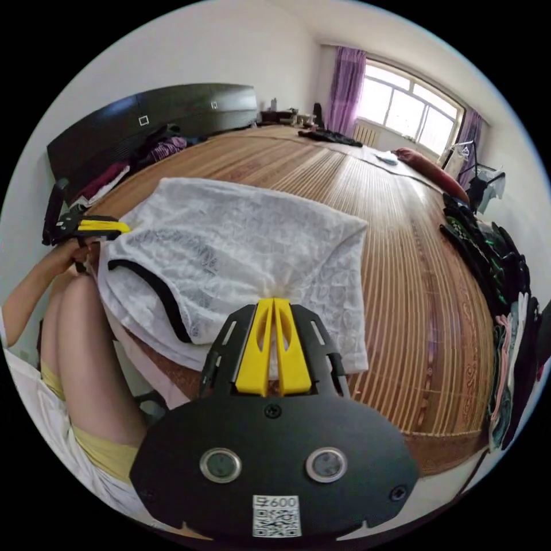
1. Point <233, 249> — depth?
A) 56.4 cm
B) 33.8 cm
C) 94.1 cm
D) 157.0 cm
B
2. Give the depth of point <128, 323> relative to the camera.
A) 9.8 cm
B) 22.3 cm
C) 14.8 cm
B
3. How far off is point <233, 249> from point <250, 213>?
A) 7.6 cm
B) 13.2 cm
B
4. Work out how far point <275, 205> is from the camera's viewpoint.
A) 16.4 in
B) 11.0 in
A
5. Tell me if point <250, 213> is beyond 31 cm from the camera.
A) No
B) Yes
B
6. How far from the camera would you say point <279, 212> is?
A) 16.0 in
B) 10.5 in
A
